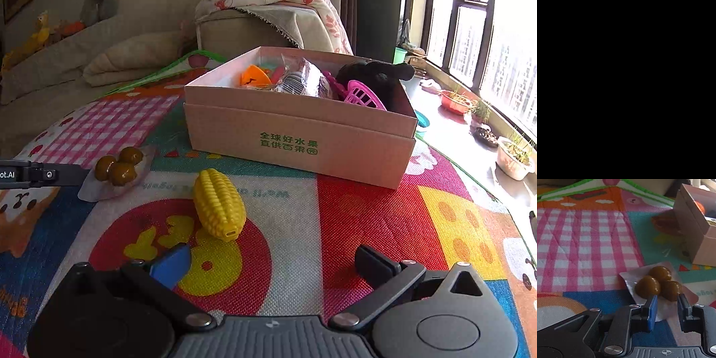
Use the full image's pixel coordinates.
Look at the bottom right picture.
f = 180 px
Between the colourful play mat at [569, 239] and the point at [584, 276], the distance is 78mm.
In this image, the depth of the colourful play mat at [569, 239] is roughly 261mm.
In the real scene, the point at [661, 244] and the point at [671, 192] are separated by 285mm, point to point.
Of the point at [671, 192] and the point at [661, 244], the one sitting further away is the point at [671, 192].
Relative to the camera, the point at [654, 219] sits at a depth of 345mm.
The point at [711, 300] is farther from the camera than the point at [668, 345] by 47mm.
